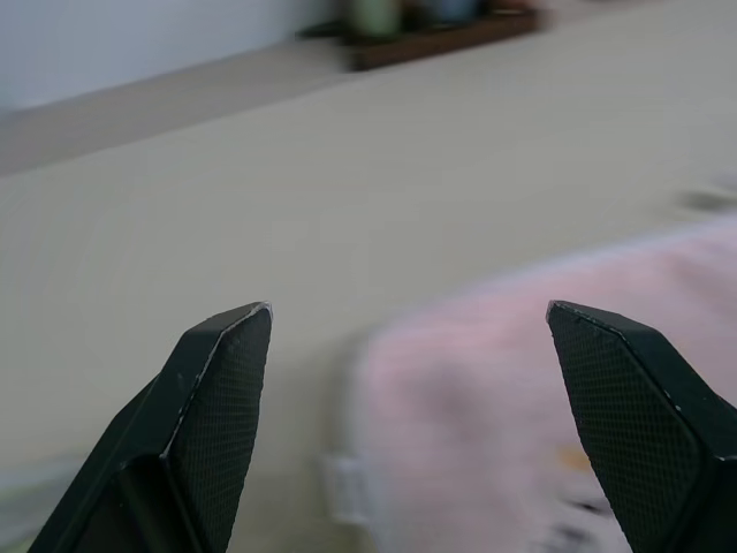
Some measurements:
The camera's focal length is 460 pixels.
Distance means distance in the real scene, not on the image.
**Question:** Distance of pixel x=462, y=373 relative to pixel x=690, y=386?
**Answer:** 107 millimeters

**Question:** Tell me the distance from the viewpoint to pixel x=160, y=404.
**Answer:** 62 millimeters

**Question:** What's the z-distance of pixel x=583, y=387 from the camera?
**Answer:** 88 millimeters

